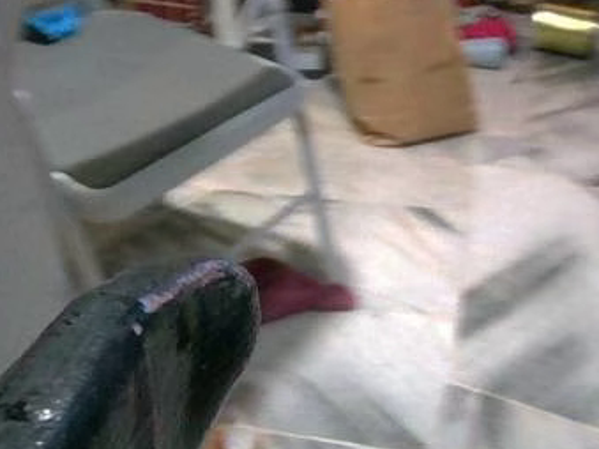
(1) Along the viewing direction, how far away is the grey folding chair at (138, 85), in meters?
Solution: 0.951 meters
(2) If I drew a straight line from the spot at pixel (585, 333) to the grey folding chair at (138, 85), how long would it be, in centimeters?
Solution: 77.6 centimeters
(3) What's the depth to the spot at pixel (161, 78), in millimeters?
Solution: 970 millimeters
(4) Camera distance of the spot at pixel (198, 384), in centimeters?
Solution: 8.9 centimeters
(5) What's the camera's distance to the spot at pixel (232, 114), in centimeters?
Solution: 92.5 centimeters
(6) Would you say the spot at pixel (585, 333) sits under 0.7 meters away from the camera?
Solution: nope
